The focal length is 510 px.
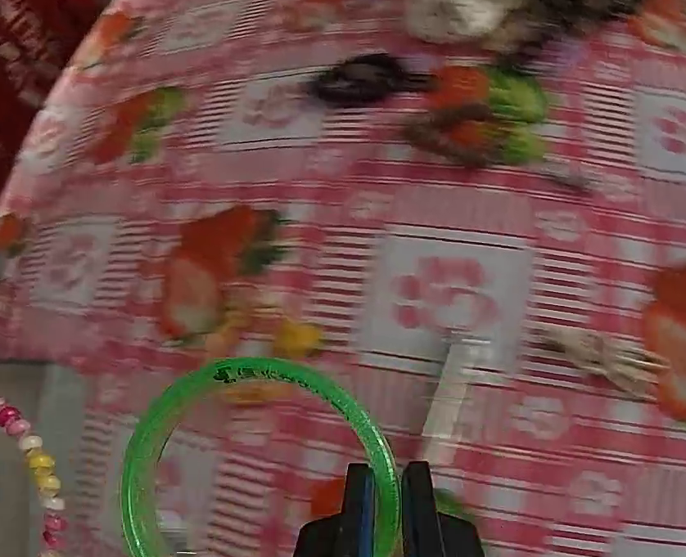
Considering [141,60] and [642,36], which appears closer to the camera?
[642,36]

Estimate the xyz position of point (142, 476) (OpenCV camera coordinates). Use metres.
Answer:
(-0.057, 0.053, 0.125)

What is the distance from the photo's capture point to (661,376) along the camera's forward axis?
0.182m

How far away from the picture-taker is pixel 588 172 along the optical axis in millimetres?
235

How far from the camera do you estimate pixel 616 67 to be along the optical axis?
0.262 m

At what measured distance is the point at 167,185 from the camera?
1.047 ft

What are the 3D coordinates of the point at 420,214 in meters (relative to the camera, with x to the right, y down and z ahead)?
(0.038, -0.033, 0.251)

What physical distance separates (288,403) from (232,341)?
0.046 metres

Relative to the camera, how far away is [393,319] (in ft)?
0.757

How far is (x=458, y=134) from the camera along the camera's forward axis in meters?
0.259

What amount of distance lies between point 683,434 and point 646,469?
0.076 feet

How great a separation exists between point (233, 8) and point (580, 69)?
305 mm

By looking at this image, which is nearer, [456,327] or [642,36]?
[456,327]

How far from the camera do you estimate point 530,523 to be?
0.174 metres

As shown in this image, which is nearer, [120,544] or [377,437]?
[377,437]

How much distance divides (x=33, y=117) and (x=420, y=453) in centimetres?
107.7

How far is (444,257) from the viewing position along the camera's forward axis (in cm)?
23.7
